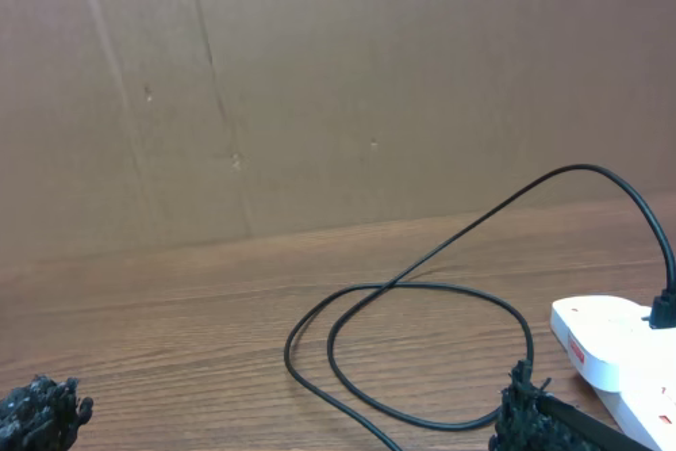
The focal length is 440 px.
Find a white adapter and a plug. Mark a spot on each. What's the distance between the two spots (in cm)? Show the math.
White adapter: pixel (641, 364), depth ≈ 26.4 cm
Plug: pixel (668, 304), depth ≈ 26.4 cm
Difference across the image ≈ 4.1 cm
Depth difference = 26.4 - 26.4 = 0.0 cm
Total distance = √(difference across the image² + depth difference²) = √(4.1² + 0.0²) = 4.1 cm
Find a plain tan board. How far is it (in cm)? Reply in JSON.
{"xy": [410, 103], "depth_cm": 56.3}
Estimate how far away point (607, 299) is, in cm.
34.3
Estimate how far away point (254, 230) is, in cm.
66.3
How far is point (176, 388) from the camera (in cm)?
39.1
